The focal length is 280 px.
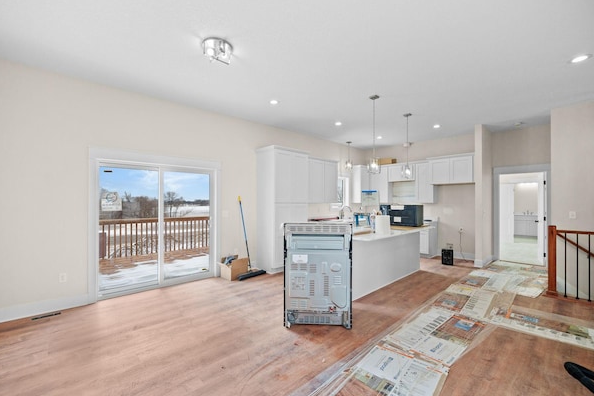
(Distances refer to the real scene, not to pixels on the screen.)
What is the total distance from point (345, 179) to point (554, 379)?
6.02 meters

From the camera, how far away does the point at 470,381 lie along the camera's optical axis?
84.2 inches

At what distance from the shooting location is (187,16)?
2309 millimetres

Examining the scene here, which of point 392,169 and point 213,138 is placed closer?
point 213,138

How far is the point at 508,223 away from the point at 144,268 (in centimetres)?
985

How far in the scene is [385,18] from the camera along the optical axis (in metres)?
2.32

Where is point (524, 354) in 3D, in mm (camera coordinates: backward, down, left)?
(-2501, 1409, -2055)

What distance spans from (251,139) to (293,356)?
402 cm

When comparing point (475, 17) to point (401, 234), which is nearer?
point (475, 17)

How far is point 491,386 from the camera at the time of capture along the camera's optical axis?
2.09 meters

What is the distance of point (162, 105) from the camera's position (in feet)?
14.1

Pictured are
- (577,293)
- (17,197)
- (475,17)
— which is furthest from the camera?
(577,293)

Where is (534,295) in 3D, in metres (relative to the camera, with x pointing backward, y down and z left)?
(-4.02, 1.41, -3.46)

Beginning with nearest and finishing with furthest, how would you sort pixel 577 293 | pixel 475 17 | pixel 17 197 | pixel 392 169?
pixel 475 17
pixel 17 197
pixel 577 293
pixel 392 169

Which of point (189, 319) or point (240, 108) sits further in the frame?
point (240, 108)

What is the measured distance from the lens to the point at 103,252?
4.12 m

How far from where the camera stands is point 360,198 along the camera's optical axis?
7.92 metres

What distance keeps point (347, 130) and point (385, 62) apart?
301 cm

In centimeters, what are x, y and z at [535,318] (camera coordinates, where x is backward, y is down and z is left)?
(-324, 141, -280)

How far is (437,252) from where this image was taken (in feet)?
22.6

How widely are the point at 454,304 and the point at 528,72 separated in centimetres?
304

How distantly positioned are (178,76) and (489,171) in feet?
20.9

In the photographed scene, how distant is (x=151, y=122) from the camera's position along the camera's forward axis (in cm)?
418
